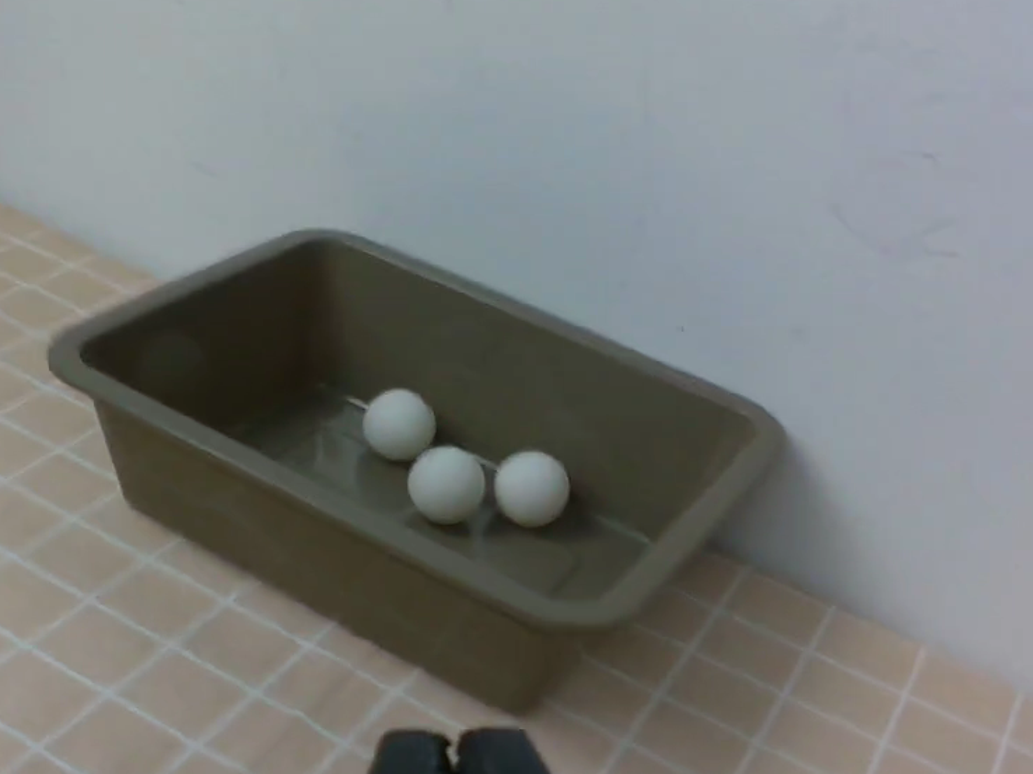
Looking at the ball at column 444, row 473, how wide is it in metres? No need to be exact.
My estimate is 0.04 m.
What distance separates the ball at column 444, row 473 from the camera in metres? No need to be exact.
Looks like 0.64 m.
